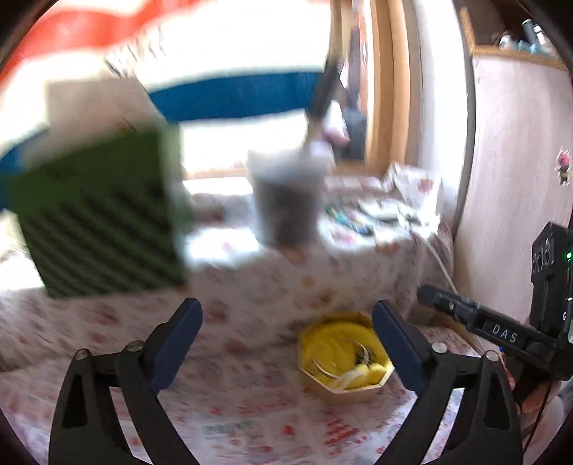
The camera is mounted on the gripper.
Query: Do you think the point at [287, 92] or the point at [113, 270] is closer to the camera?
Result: The point at [113, 270] sits closer.
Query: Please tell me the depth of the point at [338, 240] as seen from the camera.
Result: About 25.6 cm.
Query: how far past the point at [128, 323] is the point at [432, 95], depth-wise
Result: Roughly 8.9 cm.
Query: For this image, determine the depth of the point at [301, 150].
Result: I'd estimate 19.6 cm.
